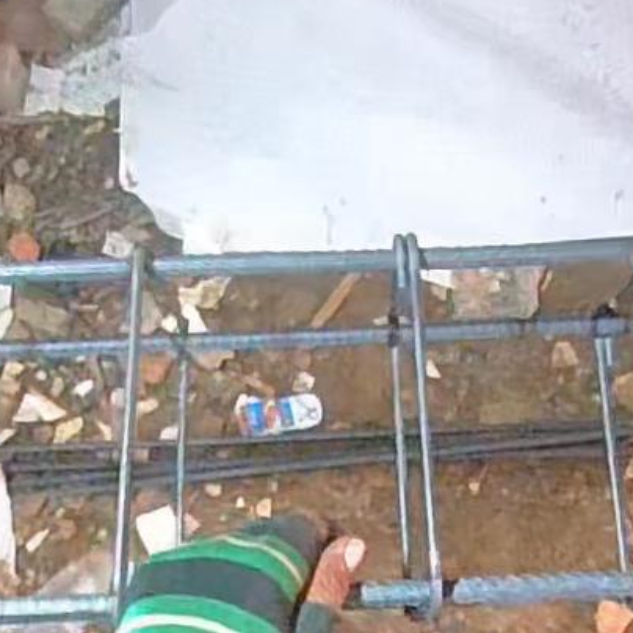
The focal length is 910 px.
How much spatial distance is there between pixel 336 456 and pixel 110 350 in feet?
1.301

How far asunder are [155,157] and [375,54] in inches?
17.50

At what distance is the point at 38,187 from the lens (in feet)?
5.292

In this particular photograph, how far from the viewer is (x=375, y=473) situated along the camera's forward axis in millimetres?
1393

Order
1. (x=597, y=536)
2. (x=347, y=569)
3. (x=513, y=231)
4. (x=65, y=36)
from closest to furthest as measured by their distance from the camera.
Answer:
(x=347, y=569)
(x=597, y=536)
(x=513, y=231)
(x=65, y=36)

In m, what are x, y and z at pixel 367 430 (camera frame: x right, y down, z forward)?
(0.080, 0.178, 1.409)

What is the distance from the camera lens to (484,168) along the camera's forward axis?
162.4 centimetres

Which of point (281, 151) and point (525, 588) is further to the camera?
point (281, 151)

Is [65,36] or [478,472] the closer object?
[478,472]

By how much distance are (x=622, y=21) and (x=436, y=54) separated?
402 millimetres

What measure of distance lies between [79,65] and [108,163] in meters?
0.231

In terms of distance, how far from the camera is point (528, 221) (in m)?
1.575

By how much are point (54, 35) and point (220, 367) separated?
2.419 ft

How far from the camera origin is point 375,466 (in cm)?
139.5

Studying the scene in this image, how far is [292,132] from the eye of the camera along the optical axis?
1.626 meters

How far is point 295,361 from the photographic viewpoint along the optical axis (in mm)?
1477

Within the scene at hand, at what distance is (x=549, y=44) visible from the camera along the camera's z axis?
1717 millimetres

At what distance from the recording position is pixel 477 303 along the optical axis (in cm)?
151.7

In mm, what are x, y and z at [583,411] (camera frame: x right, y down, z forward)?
(435, 154, 1460)

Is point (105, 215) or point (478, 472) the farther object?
point (105, 215)

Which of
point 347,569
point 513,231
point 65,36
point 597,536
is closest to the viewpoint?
point 347,569

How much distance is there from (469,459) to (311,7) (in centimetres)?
87.2

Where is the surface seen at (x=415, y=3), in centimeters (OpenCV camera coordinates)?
(18.5, -57.7, 170.4)
